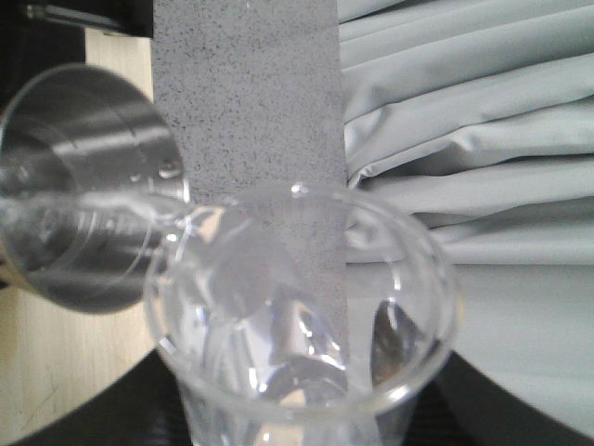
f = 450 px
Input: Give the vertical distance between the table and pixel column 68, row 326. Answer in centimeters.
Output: 0.0
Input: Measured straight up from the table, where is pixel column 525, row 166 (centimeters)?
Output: 18.9
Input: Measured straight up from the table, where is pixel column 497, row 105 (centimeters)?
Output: 17.3
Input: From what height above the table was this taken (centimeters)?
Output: 18.9
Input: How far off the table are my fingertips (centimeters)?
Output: 13.3
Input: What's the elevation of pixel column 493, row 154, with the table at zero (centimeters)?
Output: 16.3
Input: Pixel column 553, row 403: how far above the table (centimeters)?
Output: 18.5
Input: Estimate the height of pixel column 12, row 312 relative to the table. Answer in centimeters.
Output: 0.0
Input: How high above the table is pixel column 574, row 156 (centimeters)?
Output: 23.1
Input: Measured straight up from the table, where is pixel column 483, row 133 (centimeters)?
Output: 15.7
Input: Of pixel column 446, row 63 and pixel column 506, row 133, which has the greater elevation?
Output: pixel column 506, row 133
